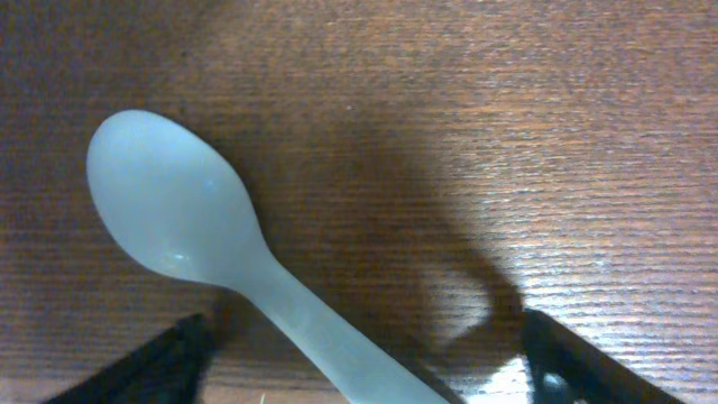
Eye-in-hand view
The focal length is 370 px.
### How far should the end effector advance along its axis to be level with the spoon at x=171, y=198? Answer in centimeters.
1.0 centimeters

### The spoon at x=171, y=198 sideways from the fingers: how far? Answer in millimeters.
Left 46 millimeters

